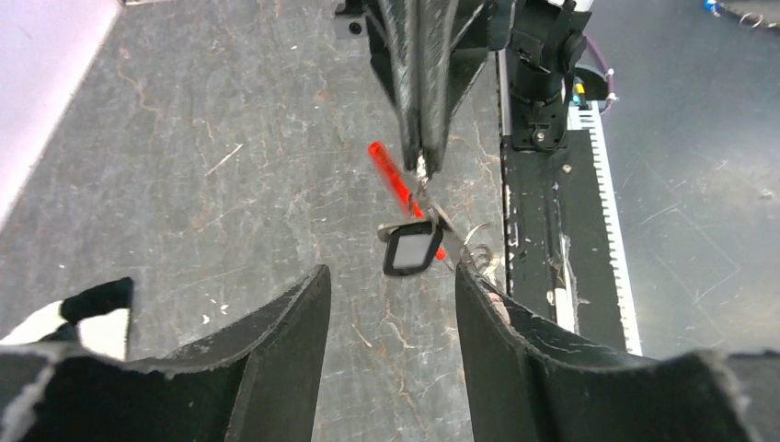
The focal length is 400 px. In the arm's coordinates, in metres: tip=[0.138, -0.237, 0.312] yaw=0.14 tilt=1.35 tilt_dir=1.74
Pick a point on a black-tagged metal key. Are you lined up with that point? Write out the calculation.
Black-tagged metal key: at (409, 250)
Spot straight below the gripper: (435, 368)
Gap right in the image ≈ 0.008 m (measured in the arm's xy plane; from this camera angle, the point appears left of the landing spot)
Gap up in the image ≈ 0.006 m
Image right, in the arm's axes = (cos(yaw), sin(yaw)) = (cos(0.14), sin(0.14)) = (0.990, 0.140)
Image up, in the arm's axes = (-sin(yaw), cos(yaw)) = (-0.140, 0.990)
Move = gap right * image right + gap up * image up = 0.008 * (0.990, 0.140) + 0.006 * (-0.140, 0.990) = (0.007, 0.007) m
New position = tip + move = (0.138, -0.237) + (0.007, 0.007) = (0.145, -0.230) m
Length of the move = sqrt(0.007^2 + 0.007^2) = 0.010 m
Lined up (within 0.02 m)? 0.010 < 0.02, so yes
